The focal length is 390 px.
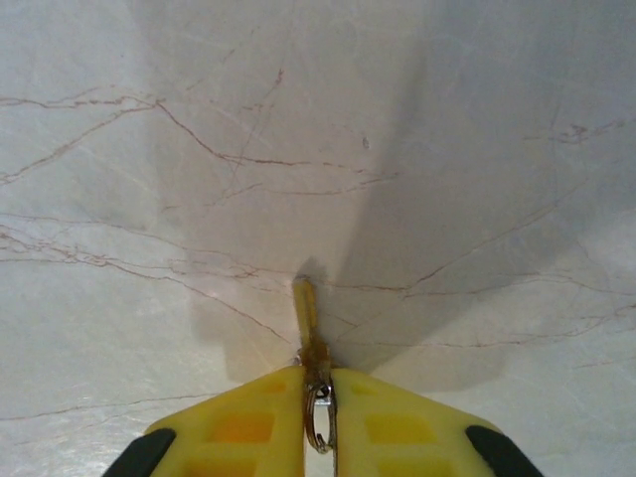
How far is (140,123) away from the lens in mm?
73

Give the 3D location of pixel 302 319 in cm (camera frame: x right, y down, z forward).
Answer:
(-0.2, 1.8, 8.7)

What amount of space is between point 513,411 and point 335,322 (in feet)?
0.161

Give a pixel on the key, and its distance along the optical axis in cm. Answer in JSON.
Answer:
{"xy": [306, 316], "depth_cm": 8.6}

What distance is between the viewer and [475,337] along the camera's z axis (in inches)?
3.37

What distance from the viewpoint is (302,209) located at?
0.254ft

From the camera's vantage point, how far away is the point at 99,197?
0.079m

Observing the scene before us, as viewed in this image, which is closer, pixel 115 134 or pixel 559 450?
pixel 115 134

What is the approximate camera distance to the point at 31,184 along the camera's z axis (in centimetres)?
7.9

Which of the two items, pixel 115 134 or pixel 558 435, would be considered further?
pixel 558 435

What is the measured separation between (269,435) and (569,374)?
0.070m

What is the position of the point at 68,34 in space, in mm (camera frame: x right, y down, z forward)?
(-43, -36, 68)

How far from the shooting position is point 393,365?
0.090 m

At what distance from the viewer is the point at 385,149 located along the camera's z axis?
7.2cm

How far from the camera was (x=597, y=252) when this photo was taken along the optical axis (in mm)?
77
